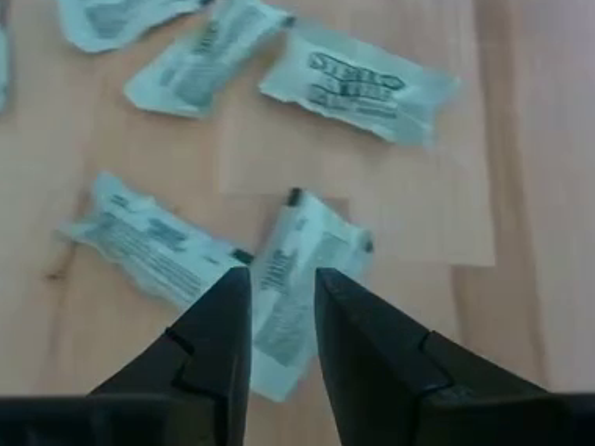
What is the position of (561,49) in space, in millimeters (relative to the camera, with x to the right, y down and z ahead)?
(90, -60, 182)

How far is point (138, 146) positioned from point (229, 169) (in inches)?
1.29

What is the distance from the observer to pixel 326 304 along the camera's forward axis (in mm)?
101

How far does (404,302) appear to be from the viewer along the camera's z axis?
0.155m

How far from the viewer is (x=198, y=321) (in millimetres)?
78

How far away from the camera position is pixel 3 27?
18.4 cm

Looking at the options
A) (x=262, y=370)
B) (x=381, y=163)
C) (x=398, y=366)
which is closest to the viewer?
(x=398, y=366)

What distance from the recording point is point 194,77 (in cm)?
17.2

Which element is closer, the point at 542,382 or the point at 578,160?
the point at 542,382

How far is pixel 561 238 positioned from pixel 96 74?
0.537 feet

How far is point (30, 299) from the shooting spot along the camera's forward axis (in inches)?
6.04

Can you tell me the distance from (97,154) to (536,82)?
0.150m

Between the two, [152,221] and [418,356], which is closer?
[418,356]

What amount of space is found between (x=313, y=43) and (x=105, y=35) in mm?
77

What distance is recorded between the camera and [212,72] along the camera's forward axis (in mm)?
172

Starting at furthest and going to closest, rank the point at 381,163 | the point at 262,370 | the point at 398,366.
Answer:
the point at 381,163
the point at 262,370
the point at 398,366

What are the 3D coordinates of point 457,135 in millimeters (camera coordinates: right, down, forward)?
(52, -29, 172)

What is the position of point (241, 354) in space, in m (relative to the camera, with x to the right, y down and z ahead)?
(-0.008, 0.019, 0.073)

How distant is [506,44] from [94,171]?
0.148 m

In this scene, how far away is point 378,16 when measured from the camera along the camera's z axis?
18.6cm

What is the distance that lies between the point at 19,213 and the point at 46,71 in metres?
0.055

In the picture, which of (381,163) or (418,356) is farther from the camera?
(381,163)

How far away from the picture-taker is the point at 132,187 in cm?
16.5
